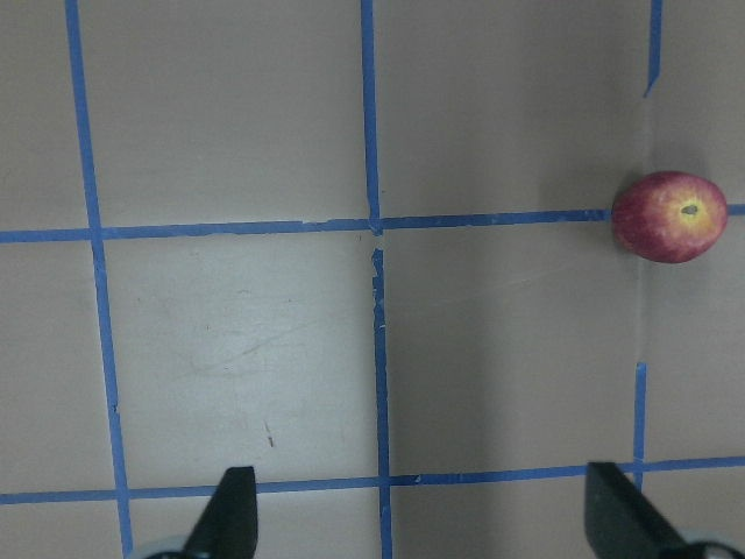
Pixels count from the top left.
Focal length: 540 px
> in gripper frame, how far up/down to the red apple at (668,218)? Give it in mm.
up 77
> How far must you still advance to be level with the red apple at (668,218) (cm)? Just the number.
26.9
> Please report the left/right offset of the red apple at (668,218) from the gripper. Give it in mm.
right 212
